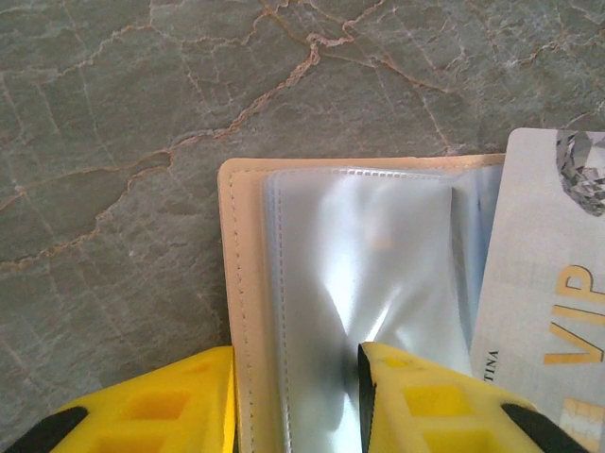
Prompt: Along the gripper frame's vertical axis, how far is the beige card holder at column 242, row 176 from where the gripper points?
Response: Go 0.041 meters up.

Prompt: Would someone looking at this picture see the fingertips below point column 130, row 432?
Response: No.

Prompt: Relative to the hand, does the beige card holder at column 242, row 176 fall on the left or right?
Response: Looks like left.

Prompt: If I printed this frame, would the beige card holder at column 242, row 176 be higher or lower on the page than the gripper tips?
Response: In the frame, the beige card holder at column 242, row 176 appears higher than the gripper tips.

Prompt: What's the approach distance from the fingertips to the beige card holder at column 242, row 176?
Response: Estimated 0.026 meters.

